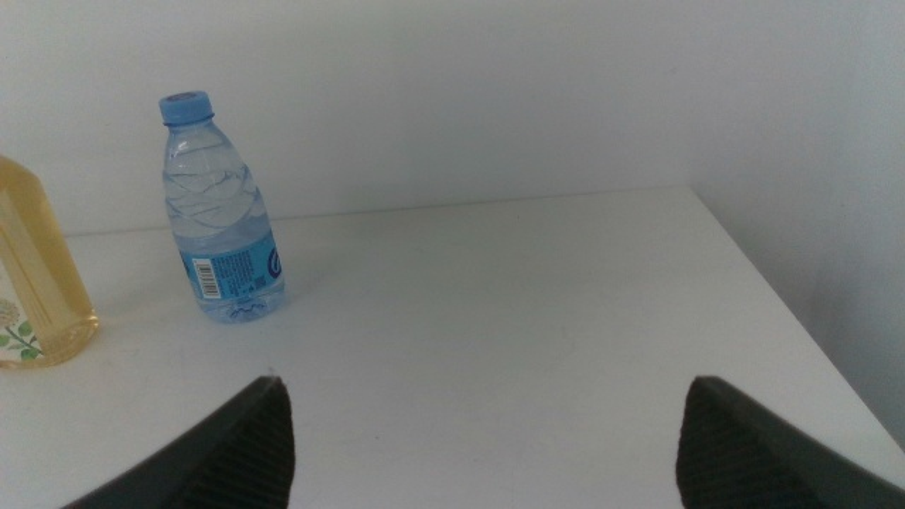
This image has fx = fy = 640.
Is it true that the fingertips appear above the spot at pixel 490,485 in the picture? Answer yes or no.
yes
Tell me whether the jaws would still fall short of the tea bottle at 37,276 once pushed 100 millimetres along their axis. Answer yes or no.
yes
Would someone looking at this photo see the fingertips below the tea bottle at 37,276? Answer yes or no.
yes
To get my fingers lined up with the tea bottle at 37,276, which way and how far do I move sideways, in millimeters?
286 millimetres left
